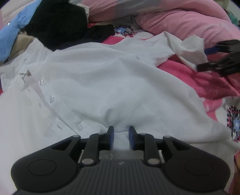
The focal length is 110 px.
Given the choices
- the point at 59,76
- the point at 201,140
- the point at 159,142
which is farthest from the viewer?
the point at 59,76

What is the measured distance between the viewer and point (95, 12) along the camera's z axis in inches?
11.84

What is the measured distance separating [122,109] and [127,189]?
0.113 meters

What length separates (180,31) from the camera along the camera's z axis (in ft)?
0.895

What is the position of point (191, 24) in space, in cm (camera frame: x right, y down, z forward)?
(21.8, -24.2, 23.9)

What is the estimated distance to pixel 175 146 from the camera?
0.079 metres

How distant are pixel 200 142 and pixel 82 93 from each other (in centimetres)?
19.9

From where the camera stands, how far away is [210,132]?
0.128 m

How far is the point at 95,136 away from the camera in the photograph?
0.308 ft

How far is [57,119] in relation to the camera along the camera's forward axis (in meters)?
0.154

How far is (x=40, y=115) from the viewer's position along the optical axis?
154mm

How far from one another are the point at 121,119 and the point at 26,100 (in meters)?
0.190

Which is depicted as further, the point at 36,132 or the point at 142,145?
the point at 36,132

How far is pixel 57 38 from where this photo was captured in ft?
0.810

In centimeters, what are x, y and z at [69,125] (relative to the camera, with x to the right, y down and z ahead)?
(-7.6, 3.3, 14.8)

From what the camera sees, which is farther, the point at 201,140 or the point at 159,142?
the point at 201,140

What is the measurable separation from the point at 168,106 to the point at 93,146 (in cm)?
11.1
